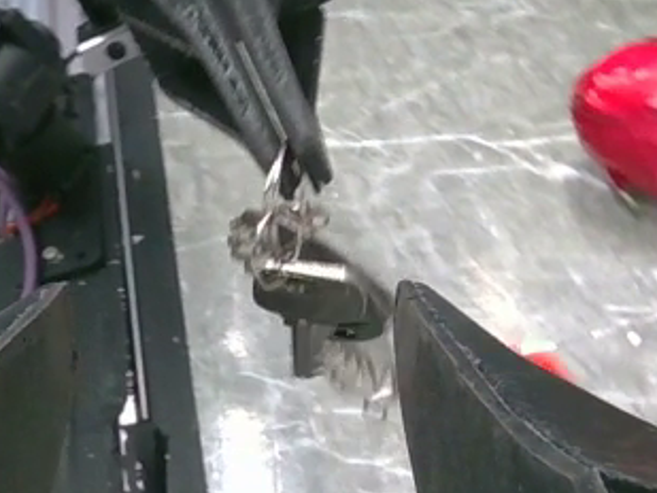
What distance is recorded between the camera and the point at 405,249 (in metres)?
0.543

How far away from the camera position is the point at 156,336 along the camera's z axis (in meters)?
0.548

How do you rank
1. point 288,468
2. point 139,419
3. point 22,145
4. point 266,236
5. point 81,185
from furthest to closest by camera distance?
point 81,185 → point 22,145 → point 139,419 → point 288,468 → point 266,236

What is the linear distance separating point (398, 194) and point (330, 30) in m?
0.176

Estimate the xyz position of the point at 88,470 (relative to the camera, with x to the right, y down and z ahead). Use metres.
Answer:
(-0.146, 0.136, 0.504)

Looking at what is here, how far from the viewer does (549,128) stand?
570 millimetres

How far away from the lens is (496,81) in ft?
1.976

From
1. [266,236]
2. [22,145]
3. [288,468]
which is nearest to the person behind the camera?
[266,236]

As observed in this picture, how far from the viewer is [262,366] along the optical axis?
520 millimetres

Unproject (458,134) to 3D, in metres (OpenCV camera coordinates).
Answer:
(0.089, -0.078, 0.584)

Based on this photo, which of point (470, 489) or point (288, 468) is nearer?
point (470, 489)

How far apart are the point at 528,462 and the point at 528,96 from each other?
54.1cm

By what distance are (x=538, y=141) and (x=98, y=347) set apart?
323 mm

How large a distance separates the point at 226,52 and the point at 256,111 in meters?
0.015

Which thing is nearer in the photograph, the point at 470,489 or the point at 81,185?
the point at 470,489

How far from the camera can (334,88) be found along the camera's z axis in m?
0.631

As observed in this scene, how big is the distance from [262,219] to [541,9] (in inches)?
20.26

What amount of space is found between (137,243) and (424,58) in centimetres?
25.3

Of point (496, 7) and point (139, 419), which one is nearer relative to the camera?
point (139, 419)

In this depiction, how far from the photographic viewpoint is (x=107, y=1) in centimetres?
22.2

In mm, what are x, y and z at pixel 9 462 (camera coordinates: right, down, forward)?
(-42, 28, 108)

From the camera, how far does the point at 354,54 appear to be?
25.47 inches

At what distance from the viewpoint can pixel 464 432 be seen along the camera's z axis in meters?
0.099
